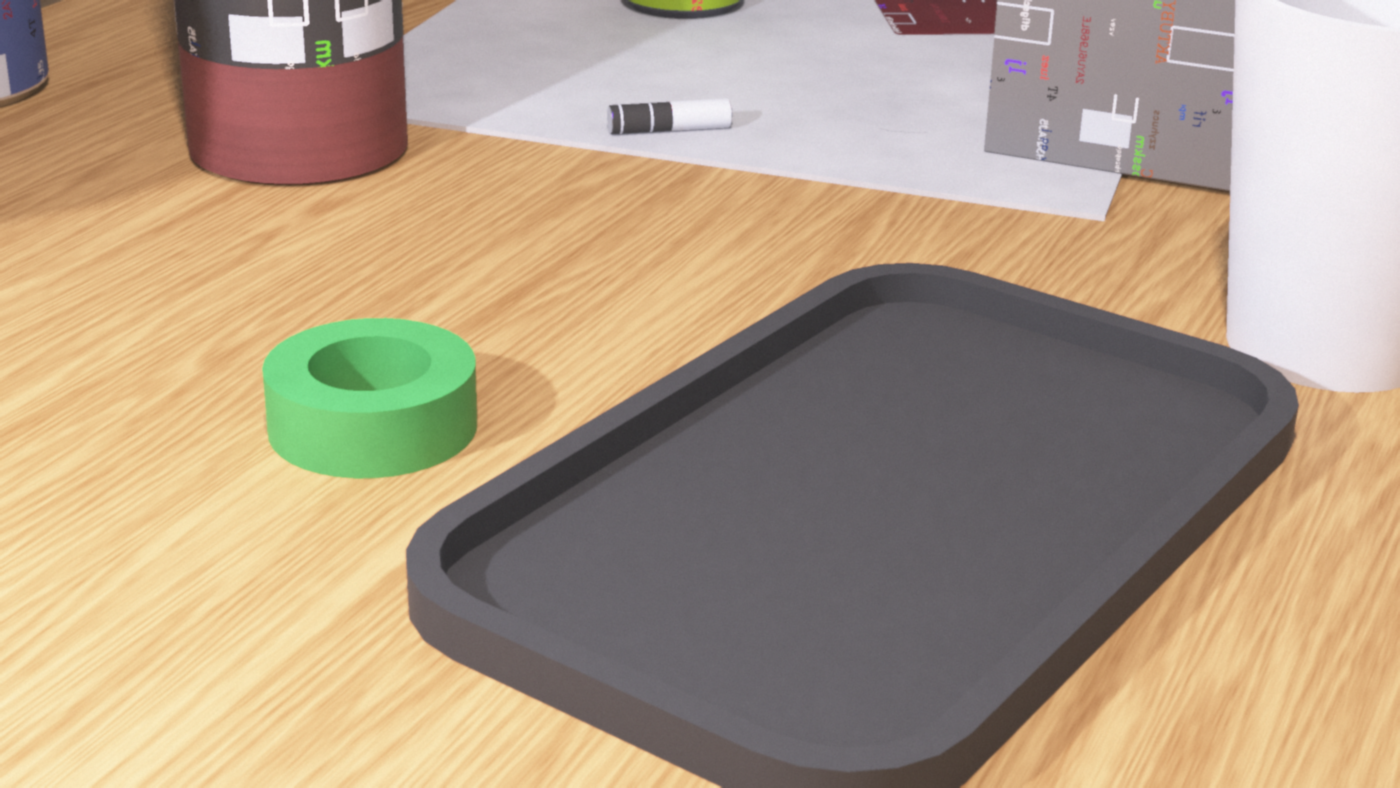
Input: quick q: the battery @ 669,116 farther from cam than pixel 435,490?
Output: Yes.
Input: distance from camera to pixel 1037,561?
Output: Approximately 48.9 cm.
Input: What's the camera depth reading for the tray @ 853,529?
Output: Approximately 50.0 cm.
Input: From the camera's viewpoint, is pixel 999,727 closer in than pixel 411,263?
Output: Yes.
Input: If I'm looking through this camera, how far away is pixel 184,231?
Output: Approximately 65.9 cm.
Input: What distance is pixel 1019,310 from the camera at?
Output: Approximately 60.1 cm.
